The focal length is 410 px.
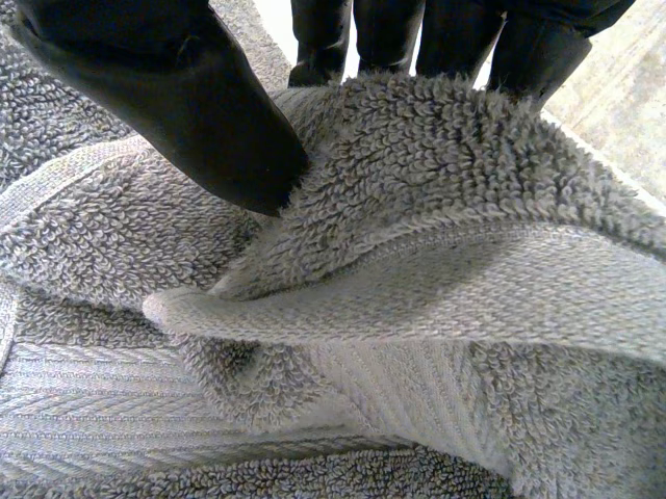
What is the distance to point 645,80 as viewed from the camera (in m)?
0.519

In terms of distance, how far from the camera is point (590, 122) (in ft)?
1.881

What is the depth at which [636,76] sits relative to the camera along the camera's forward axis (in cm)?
52.6

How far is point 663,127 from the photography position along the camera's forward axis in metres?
0.512

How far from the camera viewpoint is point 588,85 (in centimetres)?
56.9
